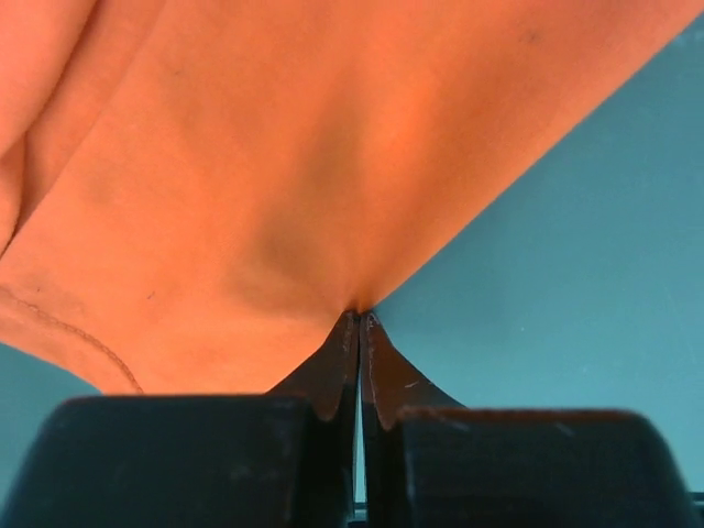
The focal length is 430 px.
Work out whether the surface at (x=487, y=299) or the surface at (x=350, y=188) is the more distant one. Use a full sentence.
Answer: Of the surface at (x=487, y=299) and the surface at (x=350, y=188), the more distant from the viewpoint is the surface at (x=487, y=299).
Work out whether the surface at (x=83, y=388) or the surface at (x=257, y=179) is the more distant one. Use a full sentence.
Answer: Of the surface at (x=83, y=388) and the surface at (x=257, y=179), the more distant from the viewpoint is the surface at (x=83, y=388).
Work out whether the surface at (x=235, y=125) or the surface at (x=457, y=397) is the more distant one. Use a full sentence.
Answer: Of the surface at (x=235, y=125) and the surface at (x=457, y=397), the more distant from the viewpoint is the surface at (x=457, y=397).
